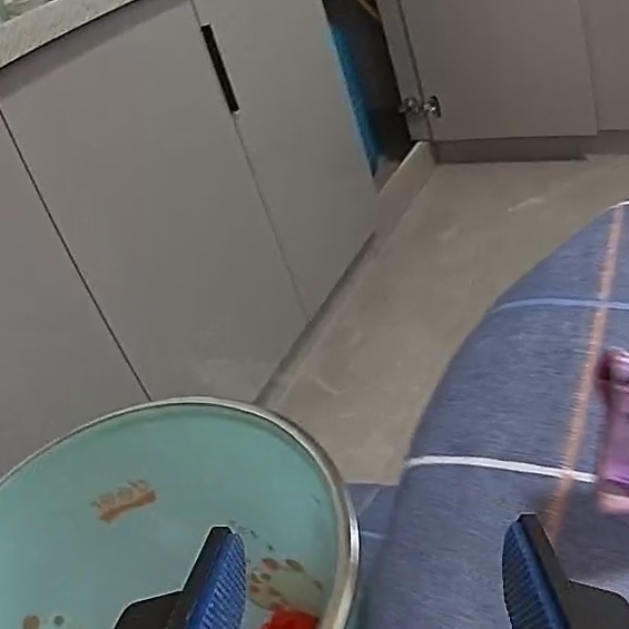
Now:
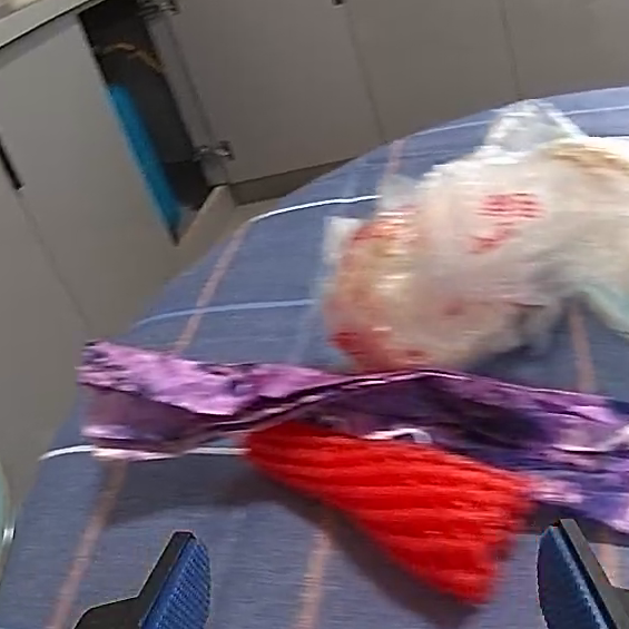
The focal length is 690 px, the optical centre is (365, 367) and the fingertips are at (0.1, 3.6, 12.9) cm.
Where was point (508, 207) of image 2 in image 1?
out of view
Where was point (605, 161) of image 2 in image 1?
out of view
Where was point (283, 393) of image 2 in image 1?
out of view
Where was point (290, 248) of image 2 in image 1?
out of view
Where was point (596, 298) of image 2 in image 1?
out of view
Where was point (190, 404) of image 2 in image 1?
out of view
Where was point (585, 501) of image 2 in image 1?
out of view
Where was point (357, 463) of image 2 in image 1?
out of view
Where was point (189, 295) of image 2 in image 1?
[580, 282]
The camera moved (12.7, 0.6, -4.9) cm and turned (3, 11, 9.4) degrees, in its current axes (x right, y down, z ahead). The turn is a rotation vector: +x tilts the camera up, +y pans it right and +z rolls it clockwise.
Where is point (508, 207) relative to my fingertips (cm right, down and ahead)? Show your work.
Same point in image 1: out of view, so can't triangulate
Estimated depth ≈ 19.9 cm
Right of the camera ≈ 4.3 cm
Down from the camera ≈ -4.8 cm
Offset = (right, down, depth) - fingertips = (4.3, -4.8, 19.9) - (0.1, 3.6, 12.9) = (4.2, -8.4, 7.0) cm
Is that point where the fingertips would close? no
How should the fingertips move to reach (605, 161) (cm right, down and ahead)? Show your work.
Same point in image 1: out of view, so can't triangulate
Estimated depth ≈ 19.0 cm
Right of the camera ≈ 7.1 cm
Down from the camera ≈ -6.1 cm
Offset = (right, down, depth) - fingertips = (7.1, -6.1, 19.0) - (0.1, 3.6, 12.9) = (7.0, -9.7, 6.1) cm
Is that point where the fingertips would close? no
